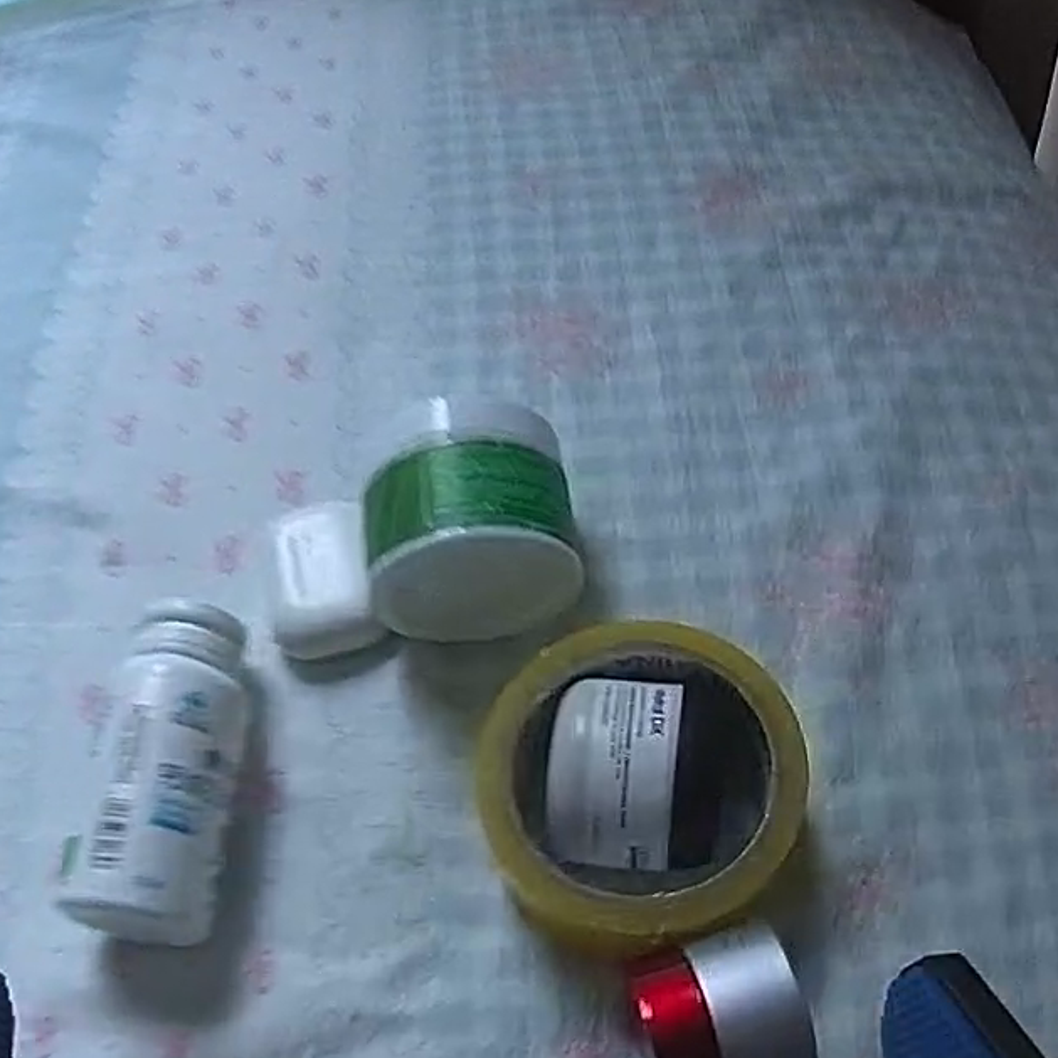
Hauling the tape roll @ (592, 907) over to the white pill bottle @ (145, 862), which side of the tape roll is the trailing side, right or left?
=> Right.
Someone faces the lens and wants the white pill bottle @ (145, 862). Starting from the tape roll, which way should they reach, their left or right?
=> Right.
